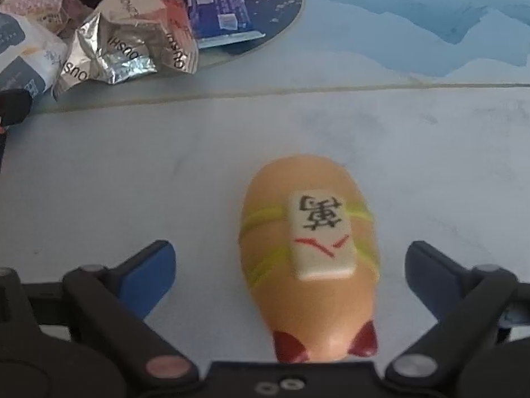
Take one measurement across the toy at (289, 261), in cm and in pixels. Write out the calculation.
Physical size ≈ 4.4 cm
Edges: (242, 268), (376, 250)
Apparent size = √((376 - 242)² + (268 - 250)²) = 135 px
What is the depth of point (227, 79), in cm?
25.1
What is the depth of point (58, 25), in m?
0.246
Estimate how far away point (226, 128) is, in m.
0.222
